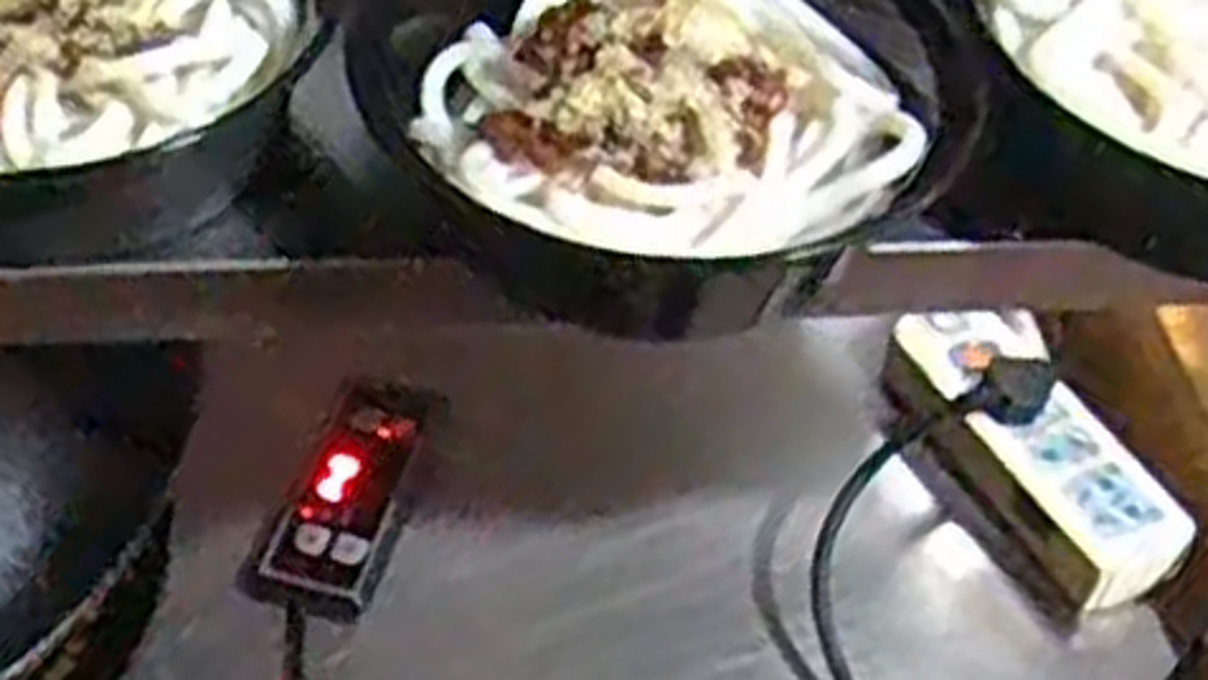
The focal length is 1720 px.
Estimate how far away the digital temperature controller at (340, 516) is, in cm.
78.5
